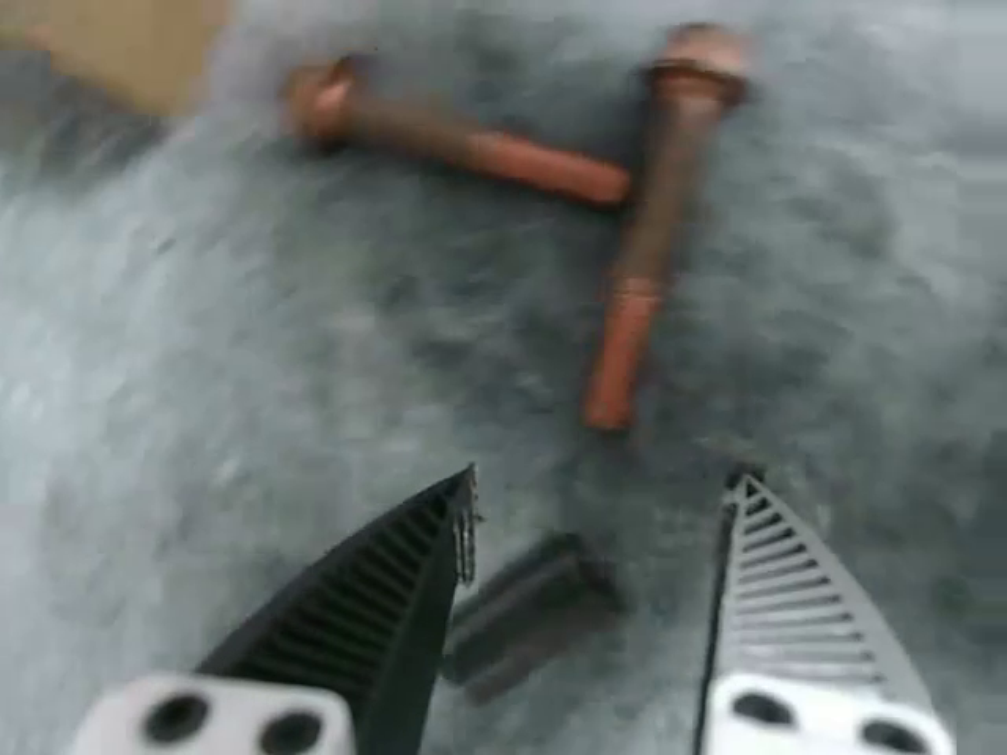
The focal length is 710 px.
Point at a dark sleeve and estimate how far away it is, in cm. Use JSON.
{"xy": [529, 615], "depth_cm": 13.6}
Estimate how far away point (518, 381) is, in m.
0.149
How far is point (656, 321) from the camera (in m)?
0.140
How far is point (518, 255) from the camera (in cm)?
14.8
